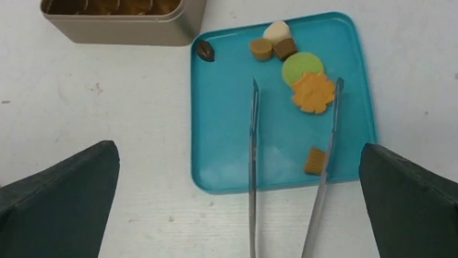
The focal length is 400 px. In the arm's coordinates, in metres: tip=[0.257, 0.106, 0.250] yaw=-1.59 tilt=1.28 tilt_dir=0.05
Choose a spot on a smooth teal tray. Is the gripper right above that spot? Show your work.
Smooth teal tray: pixel (224, 129)
Spot straight below the gripper: (296, 223)
Gap right in the image ≈ -0.071 m
Gap up in the image ≈ 0.096 m
Image right, in the arm's axes = (cos(yaw), sin(yaw)) = (cos(-1.59), sin(-1.59)) = (-0.019, -1.000)
Image up, in the arm's axes = (-sin(yaw), cos(yaw)) = (1.000, -0.019)
Move = gap right * image right + gap up * image up = -0.071 * (-0.019, -1.000) + 0.096 * (1.000, -0.019) = (0.097, 0.069) m
Goal = tip + move = (0.257, 0.106) + (0.097, 0.069) = (0.354, 0.175) m
Distance to move = sqrt(0.097^2 + 0.069^2) = 0.119 m
Lined up (within 0.02 m)? 0.119 >= 0.02, so no
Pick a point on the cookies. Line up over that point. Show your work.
Cookies: pixel (311, 92)
Spot straight below the gripper: (296, 223)
Gap right in the image ≈ 0.023 m
Gap up in the image ≈ 0.123 m
Image right, in the arm's axes = (cos(yaw), sin(yaw)) = (cos(-1.59), sin(-1.59)) = (-0.019, -1.000)
Image up, in the arm's axes = (-sin(yaw), cos(yaw)) = (1.000, -0.019)
Move = gap right * image right + gap up * image up = 0.023 * (-0.019, -1.000) + 0.123 * (1.000, -0.019) = (0.123, -0.025) m
Goal = tip + move = (0.257, 0.106) + (0.123, -0.025) = (0.380, 0.081) m
Distance to move = sqrt(0.123^2 + (-0.025)^2) = 0.126 m
Already lined up (within 0.02 m)? 0.126 >= 0.02, so no
